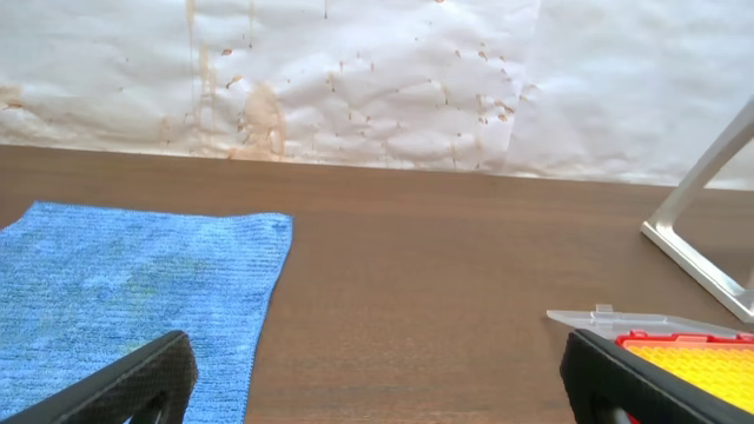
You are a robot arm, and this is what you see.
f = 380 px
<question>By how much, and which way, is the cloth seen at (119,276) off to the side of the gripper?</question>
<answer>left: 24.2 centimeters</answer>
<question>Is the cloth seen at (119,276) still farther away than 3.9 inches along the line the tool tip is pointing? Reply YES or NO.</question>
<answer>YES</answer>
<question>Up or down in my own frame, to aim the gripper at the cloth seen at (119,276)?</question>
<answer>down</answer>
